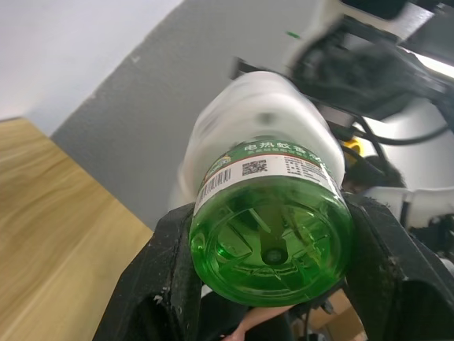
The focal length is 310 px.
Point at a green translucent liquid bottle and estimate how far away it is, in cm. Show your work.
Pixel: (270, 235)
Opposite edges: (270, 140), (270, 305)
Apparent span = 305 - 140 = 165 px
Real span ≈ 4.6 cm
Depth = focal length · real span / apparent span = 310 · 4.6 / 165 = 8.6 cm
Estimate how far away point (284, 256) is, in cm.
8.2
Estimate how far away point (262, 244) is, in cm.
8.0
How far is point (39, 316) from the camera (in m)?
0.287
